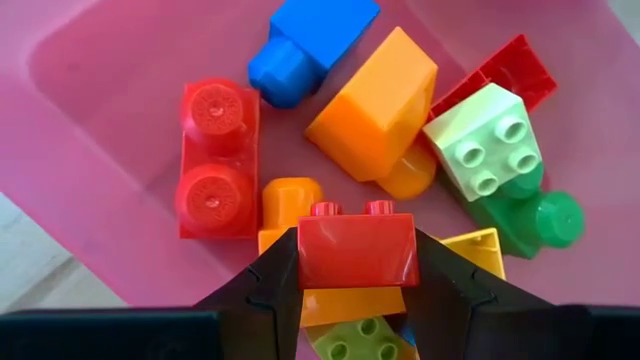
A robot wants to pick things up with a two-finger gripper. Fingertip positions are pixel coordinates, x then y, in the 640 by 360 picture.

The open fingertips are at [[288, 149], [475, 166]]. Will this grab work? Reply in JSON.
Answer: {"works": false, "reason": "finger_hits_object"}

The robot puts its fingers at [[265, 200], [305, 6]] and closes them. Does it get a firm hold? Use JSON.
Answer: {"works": false, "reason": "slips"}

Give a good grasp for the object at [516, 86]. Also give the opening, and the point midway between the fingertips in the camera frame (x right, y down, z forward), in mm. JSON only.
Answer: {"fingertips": [[352, 53], [500, 193]], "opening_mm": 89, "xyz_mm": [46, -24, 137]}

